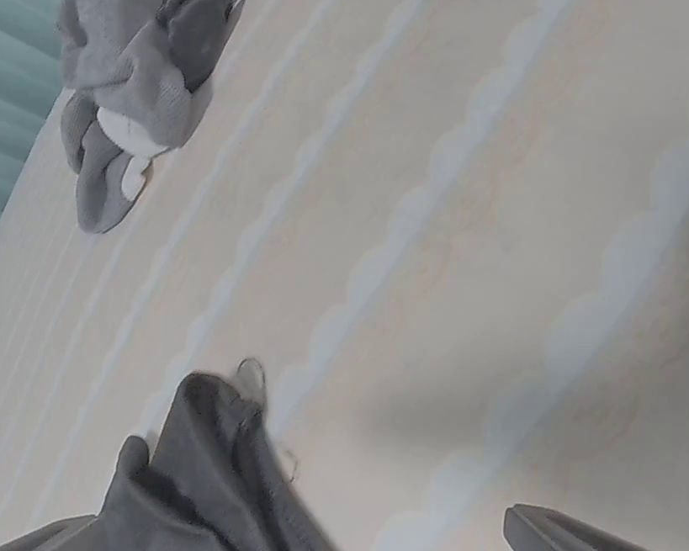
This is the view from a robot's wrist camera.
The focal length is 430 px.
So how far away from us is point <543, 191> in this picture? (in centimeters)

Approximately 14.0 centimeters.

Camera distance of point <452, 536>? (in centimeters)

Approximately 12.0 centimeters.

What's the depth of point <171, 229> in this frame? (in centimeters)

Approximately 28.3 centimeters.

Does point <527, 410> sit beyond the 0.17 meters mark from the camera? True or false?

False.

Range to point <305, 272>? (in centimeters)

Approximately 19.3 centimeters.

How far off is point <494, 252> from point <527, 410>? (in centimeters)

Approximately 5.2 centimeters.

